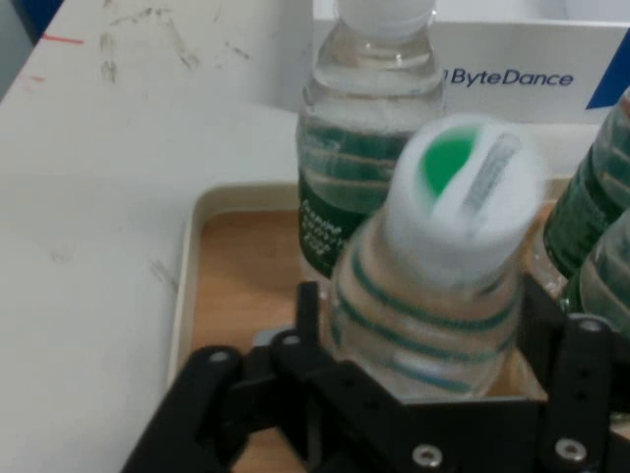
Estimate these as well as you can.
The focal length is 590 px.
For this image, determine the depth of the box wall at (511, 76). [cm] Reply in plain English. From the viewpoint of this photo, the box wall at (511, 76) is 37.1 centimeters away.
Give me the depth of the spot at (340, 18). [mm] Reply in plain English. The spot at (340, 18) has a depth from the camera of 197 millimeters.
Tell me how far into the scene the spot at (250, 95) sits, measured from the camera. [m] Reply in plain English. The spot at (250, 95) is at a depth of 0.418 meters.
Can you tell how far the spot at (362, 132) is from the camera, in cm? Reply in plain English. In camera coordinates, the spot at (362, 132) has a depth of 21.7 centimeters.
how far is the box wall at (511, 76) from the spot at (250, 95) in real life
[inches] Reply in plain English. The distance separating the spot at (250, 95) and the box wall at (511, 76) is roughly 6.8 inches.
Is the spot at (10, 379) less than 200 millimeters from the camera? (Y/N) N
